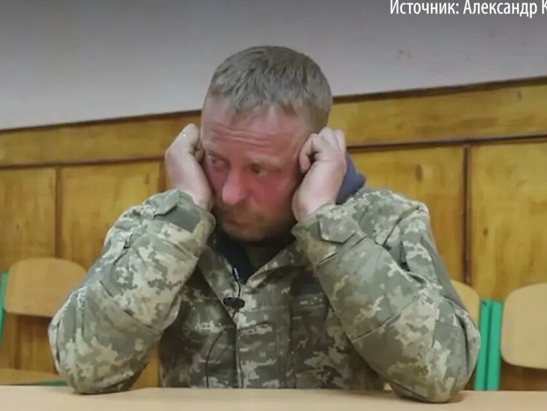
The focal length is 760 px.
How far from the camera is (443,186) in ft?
7.42

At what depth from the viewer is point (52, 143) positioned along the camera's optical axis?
2.98 meters

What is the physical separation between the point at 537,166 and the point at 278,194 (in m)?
1.19

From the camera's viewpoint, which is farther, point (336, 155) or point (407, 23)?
point (407, 23)

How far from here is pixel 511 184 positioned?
218cm

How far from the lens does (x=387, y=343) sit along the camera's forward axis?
1047mm

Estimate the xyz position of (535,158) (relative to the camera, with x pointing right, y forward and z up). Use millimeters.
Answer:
(721, 2155, 130)

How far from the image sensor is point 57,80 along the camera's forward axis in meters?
2.97

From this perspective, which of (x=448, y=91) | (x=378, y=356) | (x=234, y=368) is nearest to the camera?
(x=378, y=356)

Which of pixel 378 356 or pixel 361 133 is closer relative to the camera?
pixel 378 356

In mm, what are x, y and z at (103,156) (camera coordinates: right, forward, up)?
(-641, 2849, 185)

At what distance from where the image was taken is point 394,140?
234 centimetres

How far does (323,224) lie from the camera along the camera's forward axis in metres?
1.09

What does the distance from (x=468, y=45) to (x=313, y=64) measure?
3.66 feet

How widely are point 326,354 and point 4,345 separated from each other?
2.16m

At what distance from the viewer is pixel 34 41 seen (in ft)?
9.92

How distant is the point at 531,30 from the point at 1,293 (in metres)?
2.05

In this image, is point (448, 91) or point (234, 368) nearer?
point (234, 368)

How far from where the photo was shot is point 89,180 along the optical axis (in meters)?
2.87

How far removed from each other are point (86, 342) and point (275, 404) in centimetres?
31

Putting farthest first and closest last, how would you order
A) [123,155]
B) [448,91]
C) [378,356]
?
[123,155], [448,91], [378,356]

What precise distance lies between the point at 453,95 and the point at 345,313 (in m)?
1.35

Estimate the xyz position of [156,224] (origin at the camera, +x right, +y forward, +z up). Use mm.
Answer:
(-180, 1165, -29)
